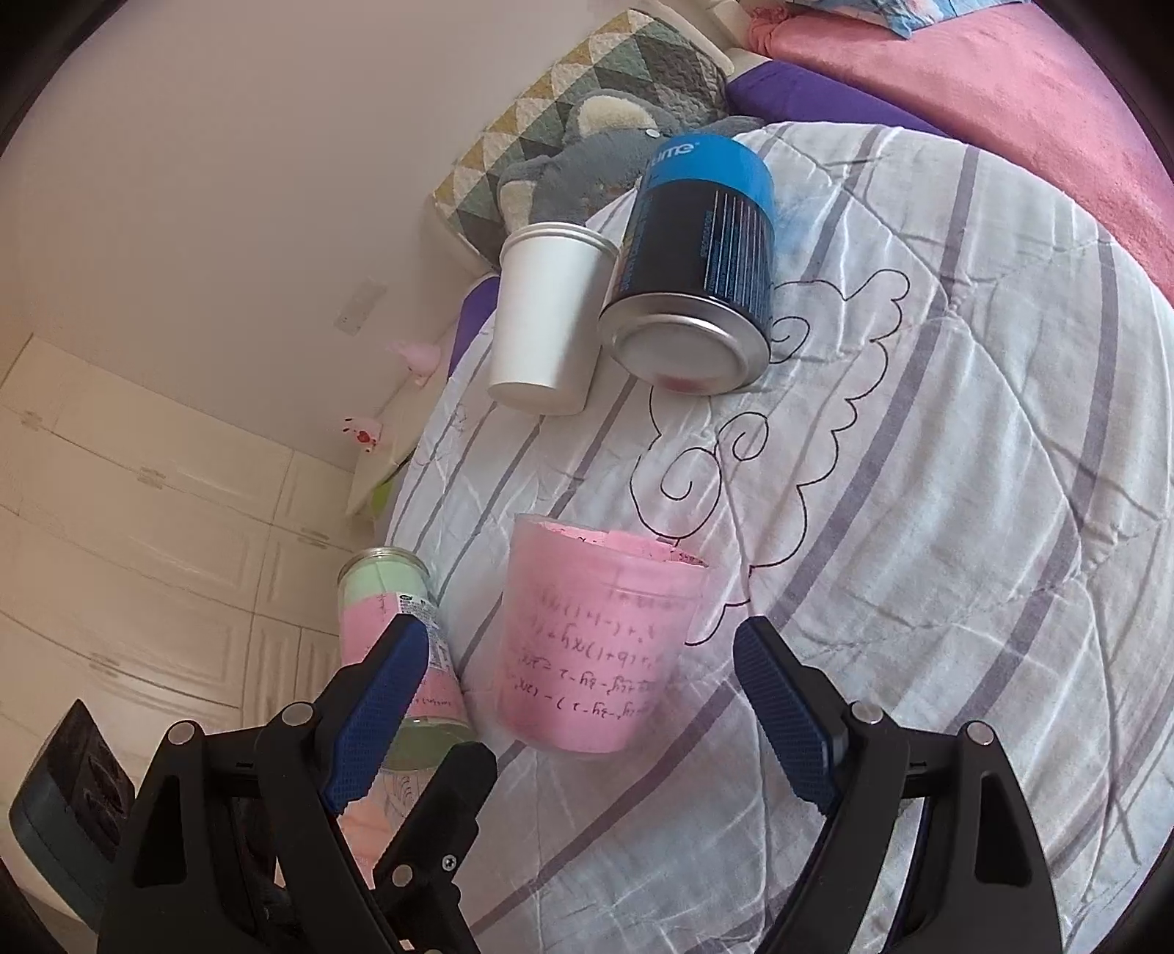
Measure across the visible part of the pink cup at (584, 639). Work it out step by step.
Actual span ≈ 5.5 cm
Edges: (503, 624), (676, 657)
Span in pixels = √((676 - 503)² + (657 - 624)²) = 176 px
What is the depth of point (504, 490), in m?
0.275
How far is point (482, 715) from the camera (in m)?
0.221
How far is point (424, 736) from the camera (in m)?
0.198
